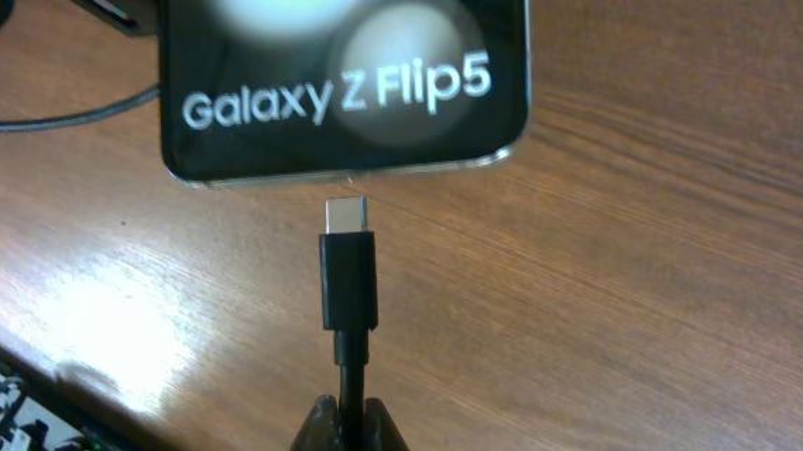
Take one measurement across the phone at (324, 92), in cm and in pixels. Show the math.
Real size ≈ 7.0 cm
Endpoints: (161, 92), (529, 92)
Size in the image = 529 - 161 = 368 px
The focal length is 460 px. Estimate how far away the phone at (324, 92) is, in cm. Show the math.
Distance = focal length * real size / size in the image = 460 * 7.0 / 368 = 8.8 cm
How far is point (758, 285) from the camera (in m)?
0.253
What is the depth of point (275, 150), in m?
0.086
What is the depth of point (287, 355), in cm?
33.9
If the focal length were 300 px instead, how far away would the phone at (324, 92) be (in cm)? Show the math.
Distance = focal length * real size / size in the image = 300 * 7.0 / 368 = 5.7 cm
